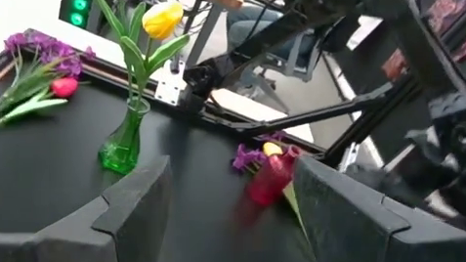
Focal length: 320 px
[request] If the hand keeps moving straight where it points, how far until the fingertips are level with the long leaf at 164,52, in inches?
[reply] 10.6 inches from the fingertips.
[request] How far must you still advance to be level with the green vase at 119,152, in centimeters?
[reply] 36.6 centimeters or so.
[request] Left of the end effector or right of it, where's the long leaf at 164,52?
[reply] I'm going with left.
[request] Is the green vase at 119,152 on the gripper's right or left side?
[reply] Left, as far as I can tell.
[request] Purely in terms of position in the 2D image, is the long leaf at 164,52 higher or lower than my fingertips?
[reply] The long leaf at 164,52 is higher in the 2D image.
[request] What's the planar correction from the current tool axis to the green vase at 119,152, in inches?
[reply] Move 6.0 inches to the left and 6.8 inches down.
